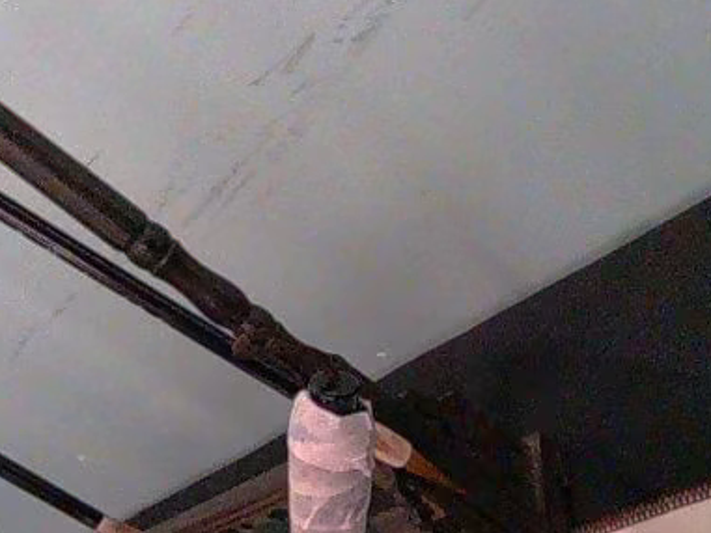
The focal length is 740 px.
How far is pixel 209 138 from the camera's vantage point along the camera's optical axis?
1.221 ft

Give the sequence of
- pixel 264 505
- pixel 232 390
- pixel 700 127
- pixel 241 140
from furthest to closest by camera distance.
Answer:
1. pixel 232 390
2. pixel 241 140
3. pixel 700 127
4. pixel 264 505

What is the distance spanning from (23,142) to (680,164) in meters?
0.291

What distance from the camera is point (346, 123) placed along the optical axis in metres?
0.359

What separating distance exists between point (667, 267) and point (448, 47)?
0.460 ft

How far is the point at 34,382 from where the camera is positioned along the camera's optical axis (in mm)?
528

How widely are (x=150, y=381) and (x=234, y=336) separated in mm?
323

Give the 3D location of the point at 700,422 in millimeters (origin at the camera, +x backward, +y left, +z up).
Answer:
(-285, -129, -59)

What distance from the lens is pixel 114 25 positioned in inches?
13.26

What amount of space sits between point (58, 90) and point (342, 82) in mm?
143

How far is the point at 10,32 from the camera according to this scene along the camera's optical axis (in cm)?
34.3

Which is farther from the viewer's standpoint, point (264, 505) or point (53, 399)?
point (53, 399)

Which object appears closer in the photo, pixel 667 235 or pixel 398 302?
pixel 667 235

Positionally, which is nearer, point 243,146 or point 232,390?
point 243,146

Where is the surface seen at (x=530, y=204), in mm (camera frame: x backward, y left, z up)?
(-378, -86, 31)

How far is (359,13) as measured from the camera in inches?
12.76

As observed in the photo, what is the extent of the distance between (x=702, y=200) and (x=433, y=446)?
20.4cm

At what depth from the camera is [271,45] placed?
1.106ft

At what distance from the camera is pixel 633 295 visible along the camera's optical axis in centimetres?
35.3

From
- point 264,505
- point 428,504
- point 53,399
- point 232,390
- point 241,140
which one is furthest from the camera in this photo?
point 53,399

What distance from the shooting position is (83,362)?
50.6 centimetres

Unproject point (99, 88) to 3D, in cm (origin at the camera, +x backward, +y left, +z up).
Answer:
(-35.9, 12.7, 8.9)

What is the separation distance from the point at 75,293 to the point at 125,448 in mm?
173
